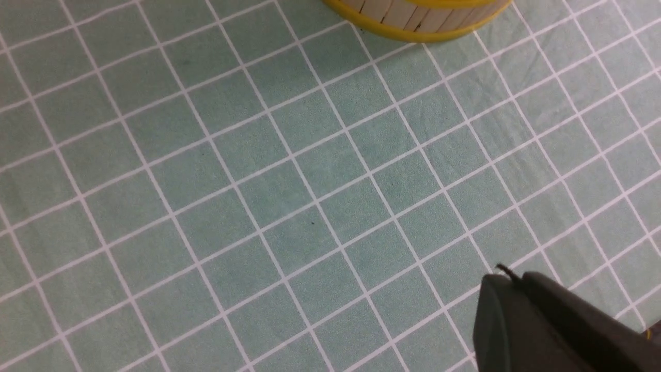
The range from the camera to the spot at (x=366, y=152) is 380 millimetres.
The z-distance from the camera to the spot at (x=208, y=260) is 339 millimetres.
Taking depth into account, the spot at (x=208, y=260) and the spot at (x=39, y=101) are 166 millimetres apart.
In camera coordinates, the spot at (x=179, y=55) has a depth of 360 millimetres.
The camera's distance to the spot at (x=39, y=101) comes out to 335 millimetres.
